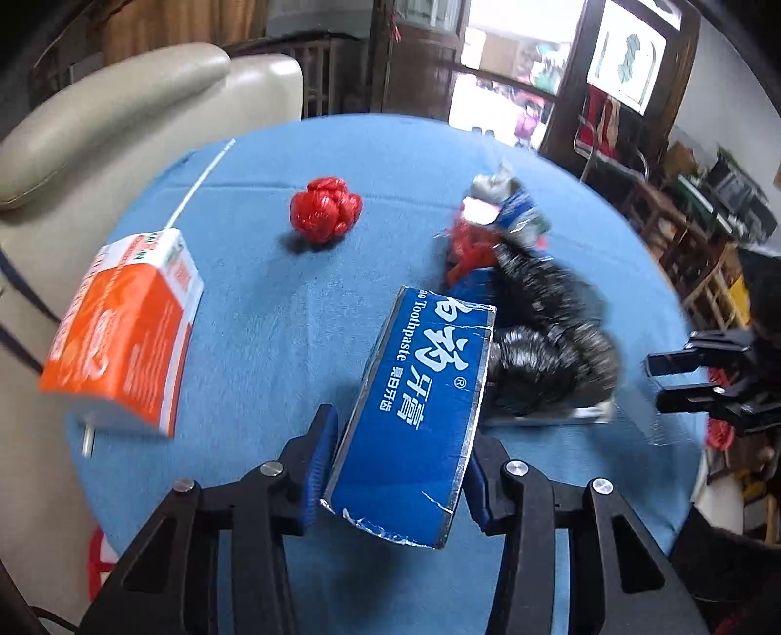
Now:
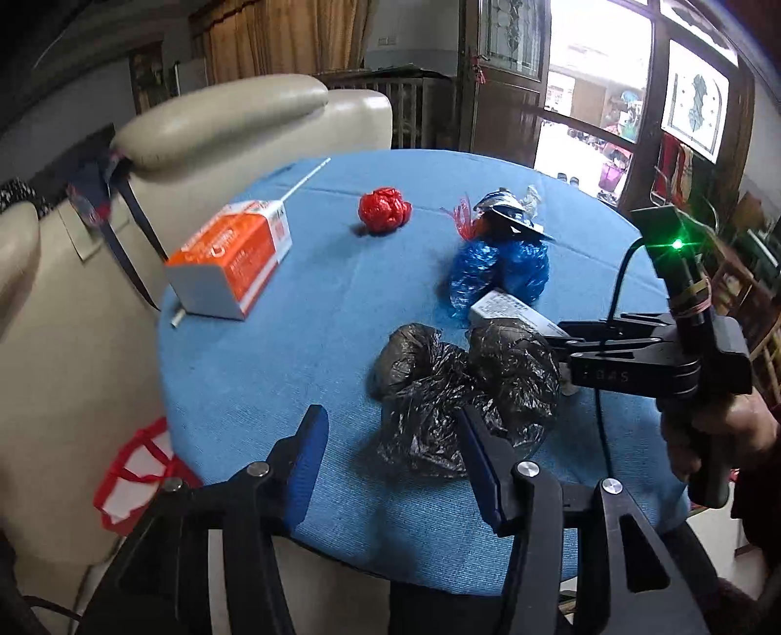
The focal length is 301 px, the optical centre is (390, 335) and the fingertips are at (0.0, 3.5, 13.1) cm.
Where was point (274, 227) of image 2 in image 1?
[172, 276]
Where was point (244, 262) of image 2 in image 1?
[143, 362]
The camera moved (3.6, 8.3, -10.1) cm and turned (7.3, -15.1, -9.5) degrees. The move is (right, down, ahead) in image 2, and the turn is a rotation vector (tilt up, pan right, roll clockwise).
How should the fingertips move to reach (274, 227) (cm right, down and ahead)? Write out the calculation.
Same point in image 1: (172, 276)
Lens distortion: significant, but it mostly cancels in the depth
With the camera's turn undone = (172, 276) rotated by (-7.3, 15.1, 9.5) degrees = (286, 296)
Shift in y = 296 - 227 = 69 px
Pixels from centre = 296 - 335 = -39 px
Depth = (focal length · move down - pixels from centre · move ahead) / shift = (301 · 8.3 - (-39) · (-10.1)) / 69 = (2498.3 - 393.9) / 69 = 2104.4 / 69 = 30.5 cm
Right of the camera ≈ -13.1 cm
Down from the camera ≈ -12.2 cm
From the fingertips = (right, down, depth) - fingertips = (-13.1, -12.2, 30.5) - (0.0, 3.5, 13.1) = (-13.1, -15.7, 17.4) cm
Would closing now pinch that exact spot? no
